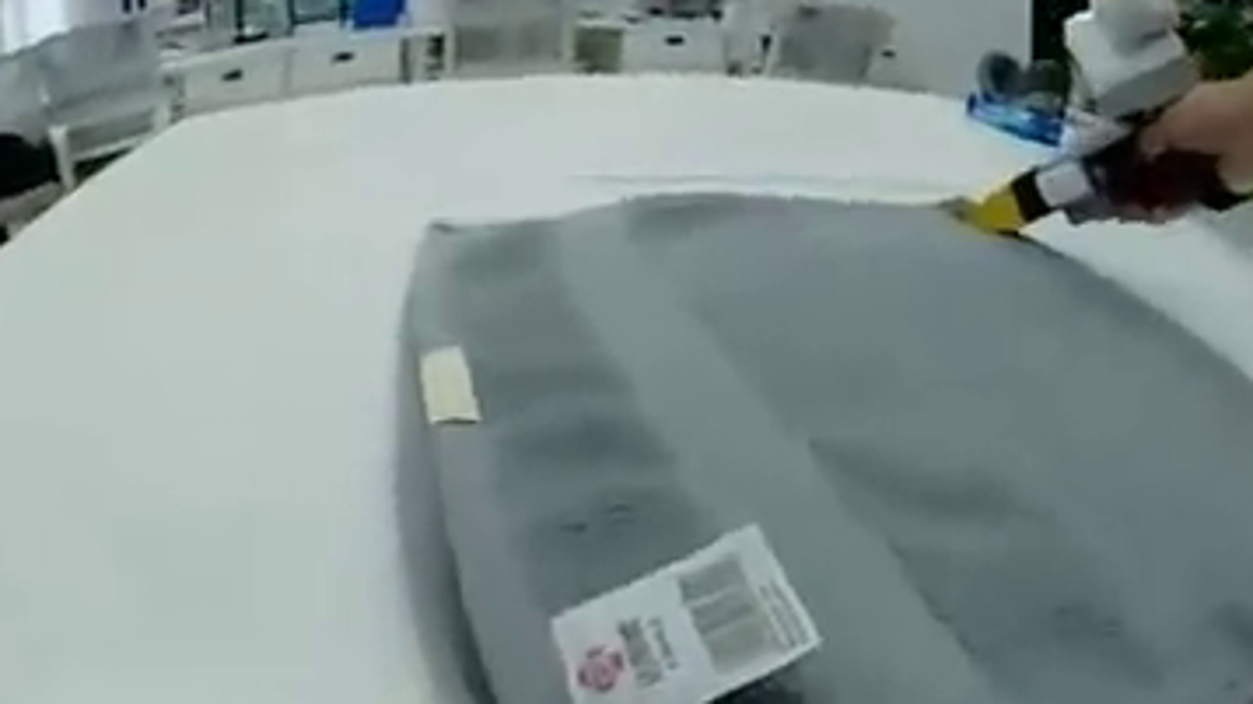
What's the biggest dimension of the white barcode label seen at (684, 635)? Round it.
~0.05 metres
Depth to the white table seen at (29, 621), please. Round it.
~0.15 metres
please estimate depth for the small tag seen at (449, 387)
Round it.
~0.24 metres
